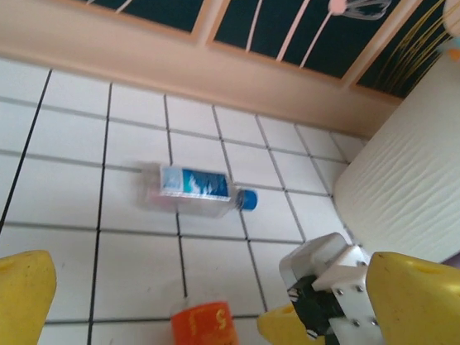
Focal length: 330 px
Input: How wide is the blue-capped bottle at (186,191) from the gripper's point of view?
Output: Approximately 0.059 metres.
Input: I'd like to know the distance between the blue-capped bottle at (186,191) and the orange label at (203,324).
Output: Somewhere around 0.156 metres.
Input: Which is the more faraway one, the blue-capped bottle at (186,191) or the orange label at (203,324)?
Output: Looks like the blue-capped bottle.
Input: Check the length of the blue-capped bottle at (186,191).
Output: That's around 0.155 metres.
